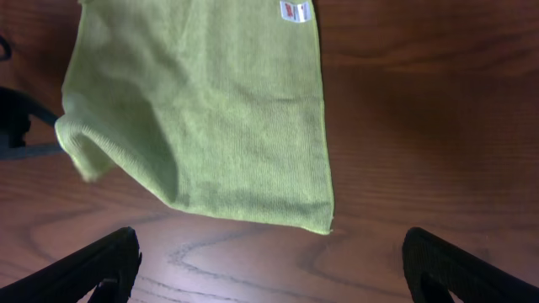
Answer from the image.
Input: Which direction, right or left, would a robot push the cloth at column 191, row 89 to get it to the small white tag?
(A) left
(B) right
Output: B
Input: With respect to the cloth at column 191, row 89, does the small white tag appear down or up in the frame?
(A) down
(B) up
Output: B
